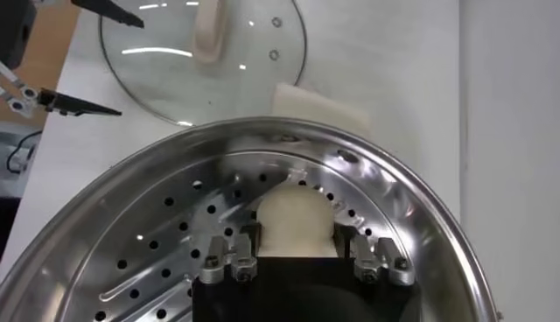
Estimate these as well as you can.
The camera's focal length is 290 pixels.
> Let me know whether the point at x=116, y=98 is farther from the camera than 20 cm. Yes or no?
Yes
> What's the camera's distance to the point at x=453, y=28, in centimetres?
Approximately 54 cm
> Depth-wise, the point at x=423, y=241 or the point at x=124, y=74: which comes first?
The point at x=423, y=241
> How far are the point at x=124, y=74 and the point at x=28, y=185 from each other, in centimetres?
Approximately 17 cm
> If I drew a straight line from the point at x=116, y=98 to the point at x=234, y=187, how long would it be, in centimetres?
Approximately 25 cm
